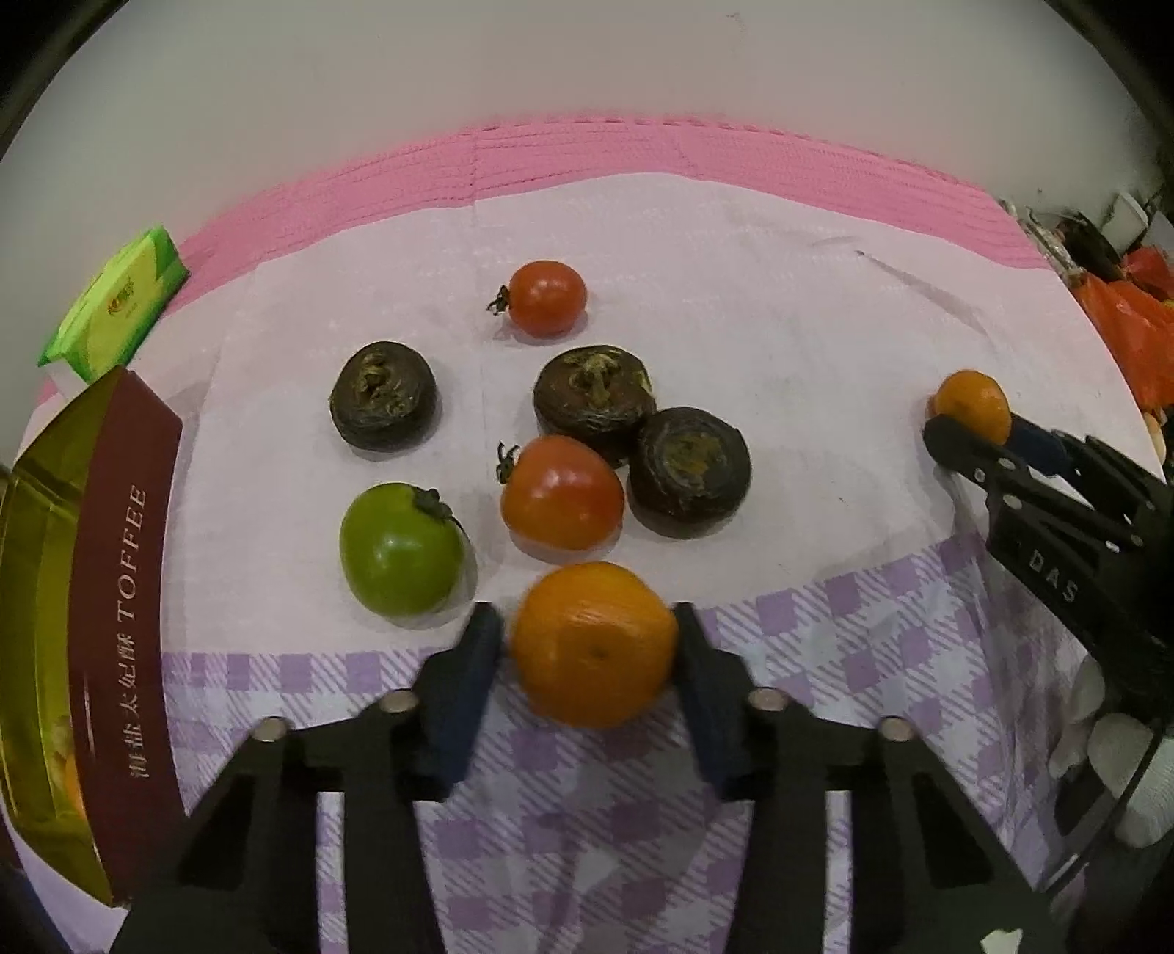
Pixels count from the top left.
Width-wise, the large orange mandarin at column 593, row 643 comes in at 0.038 m.
